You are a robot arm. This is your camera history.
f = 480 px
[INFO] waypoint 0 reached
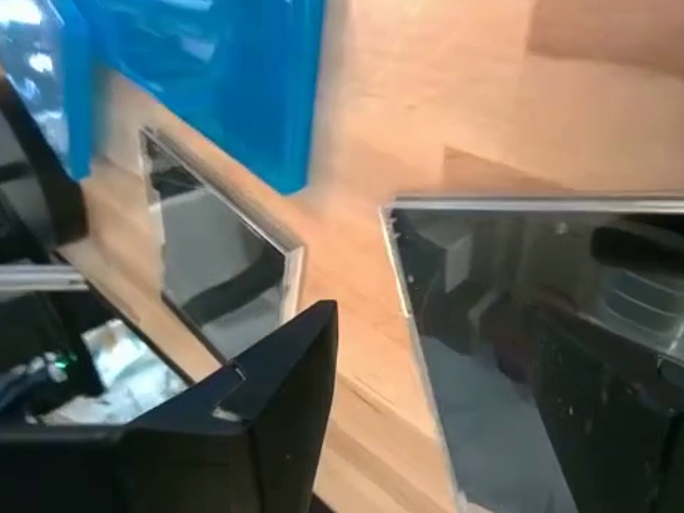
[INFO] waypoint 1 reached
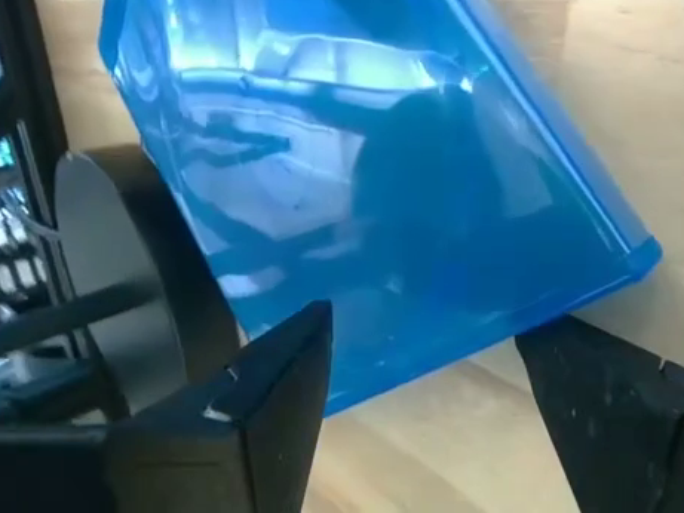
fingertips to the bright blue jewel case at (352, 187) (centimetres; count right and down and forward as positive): (-2, -3, 2)
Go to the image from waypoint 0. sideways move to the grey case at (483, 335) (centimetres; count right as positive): 2
